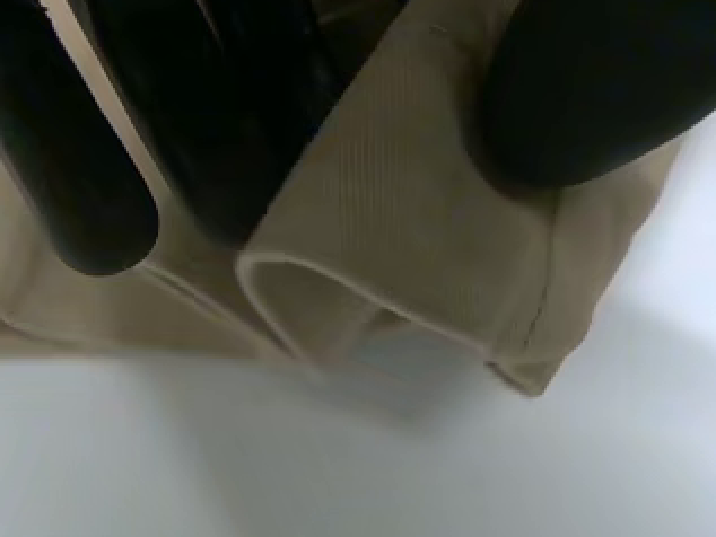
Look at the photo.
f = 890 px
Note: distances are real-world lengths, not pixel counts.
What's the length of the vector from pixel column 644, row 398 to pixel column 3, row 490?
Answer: 0.174 meters
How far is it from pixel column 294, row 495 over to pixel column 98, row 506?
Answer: 0.055 meters
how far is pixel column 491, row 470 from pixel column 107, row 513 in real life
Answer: 0.103 meters
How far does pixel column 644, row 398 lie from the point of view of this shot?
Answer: 0.222 meters
